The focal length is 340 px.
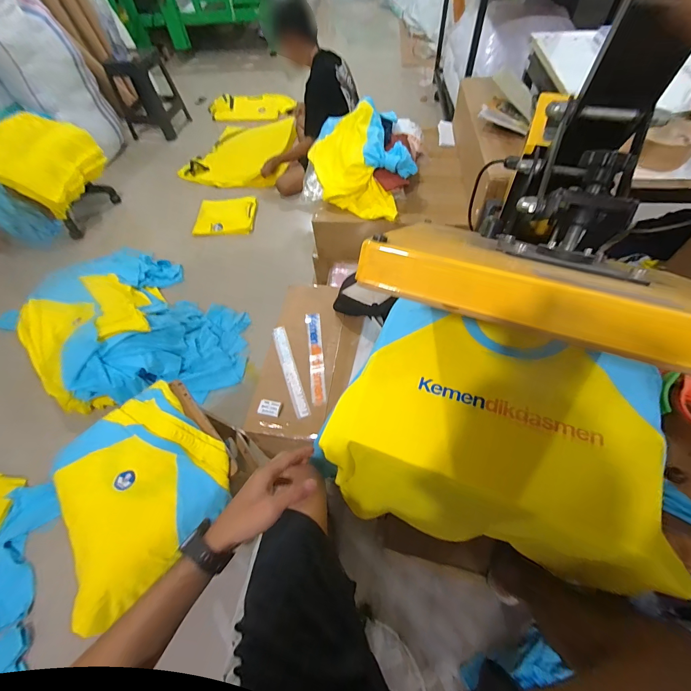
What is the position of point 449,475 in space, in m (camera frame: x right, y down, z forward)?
(0.135, 0.168, 0.434)

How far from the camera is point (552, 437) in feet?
1.499

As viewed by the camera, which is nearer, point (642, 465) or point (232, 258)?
point (642, 465)

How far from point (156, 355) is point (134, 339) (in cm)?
9.9

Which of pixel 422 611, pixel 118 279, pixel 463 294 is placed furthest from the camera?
pixel 118 279

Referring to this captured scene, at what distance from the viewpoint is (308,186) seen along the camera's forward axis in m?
1.061

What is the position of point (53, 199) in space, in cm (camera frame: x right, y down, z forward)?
(-156.3, -78.3, 180.0)

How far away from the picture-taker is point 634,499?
40.1 centimetres

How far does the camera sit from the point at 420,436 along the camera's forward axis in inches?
18.27

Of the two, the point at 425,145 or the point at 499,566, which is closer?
the point at 499,566

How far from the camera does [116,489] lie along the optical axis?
2.155 feet

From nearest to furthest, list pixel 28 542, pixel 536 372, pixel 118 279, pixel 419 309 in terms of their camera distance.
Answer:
1. pixel 536 372
2. pixel 419 309
3. pixel 28 542
4. pixel 118 279

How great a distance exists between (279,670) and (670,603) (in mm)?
954

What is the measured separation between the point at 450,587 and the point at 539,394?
2.750ft

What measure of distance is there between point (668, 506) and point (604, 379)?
0.217 metres

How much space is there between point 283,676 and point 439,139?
1.498m

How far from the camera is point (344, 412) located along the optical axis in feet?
1.604

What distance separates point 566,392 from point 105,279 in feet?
6.053

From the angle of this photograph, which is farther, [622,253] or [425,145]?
[425,145]

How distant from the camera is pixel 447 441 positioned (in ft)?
1.489

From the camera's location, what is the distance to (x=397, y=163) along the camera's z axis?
0.955 m

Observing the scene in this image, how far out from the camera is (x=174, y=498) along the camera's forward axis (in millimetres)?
668

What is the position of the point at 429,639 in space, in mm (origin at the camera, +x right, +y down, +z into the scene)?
(239, 833, 954)
